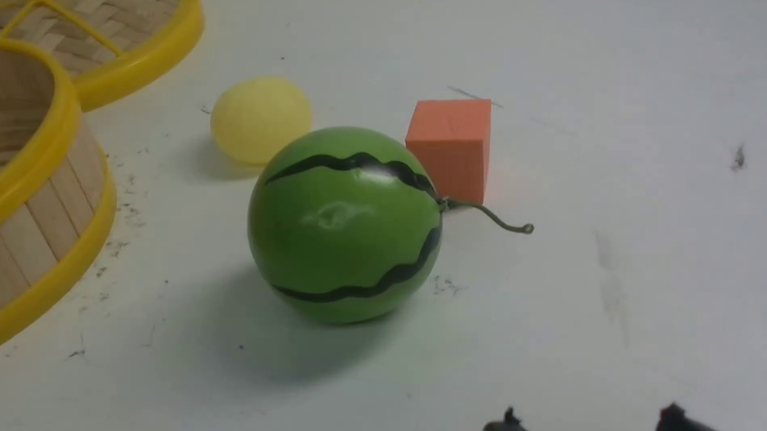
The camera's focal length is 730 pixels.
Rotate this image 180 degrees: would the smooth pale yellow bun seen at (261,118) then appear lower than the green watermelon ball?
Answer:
Yes.
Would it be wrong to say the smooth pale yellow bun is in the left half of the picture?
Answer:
No.
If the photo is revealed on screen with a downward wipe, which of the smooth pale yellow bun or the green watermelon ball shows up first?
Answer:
The smooth pale yellow bun.
